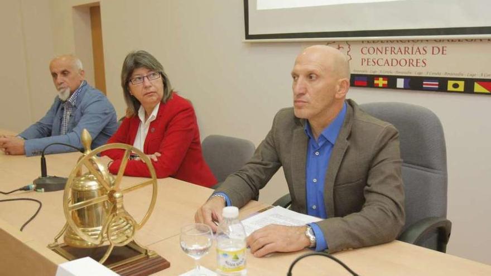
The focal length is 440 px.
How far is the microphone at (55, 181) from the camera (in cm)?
202.0
